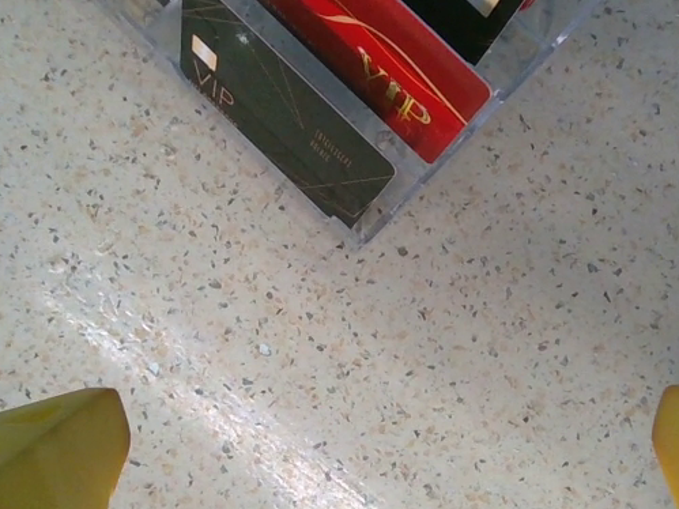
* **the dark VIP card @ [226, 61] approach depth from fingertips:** 10.4cm
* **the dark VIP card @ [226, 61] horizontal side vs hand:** Left
